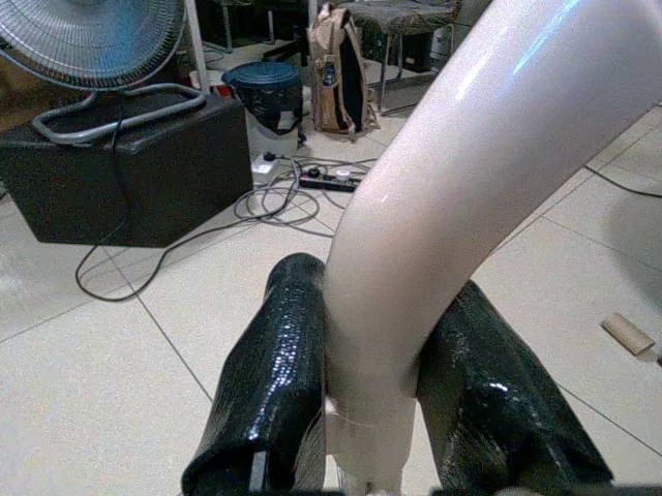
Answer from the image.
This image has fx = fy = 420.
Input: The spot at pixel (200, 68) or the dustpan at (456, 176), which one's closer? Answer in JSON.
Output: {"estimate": "dustpan at (456, 176)"}
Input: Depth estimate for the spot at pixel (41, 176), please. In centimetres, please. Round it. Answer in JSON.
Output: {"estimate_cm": 96}
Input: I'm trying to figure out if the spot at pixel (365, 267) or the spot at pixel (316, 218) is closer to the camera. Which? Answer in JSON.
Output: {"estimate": "spot at pixel (365, 267)"}
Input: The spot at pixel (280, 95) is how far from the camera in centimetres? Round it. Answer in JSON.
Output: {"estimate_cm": 127}
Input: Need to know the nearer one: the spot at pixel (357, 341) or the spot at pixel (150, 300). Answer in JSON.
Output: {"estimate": "spot at pixel (357, 341)"}
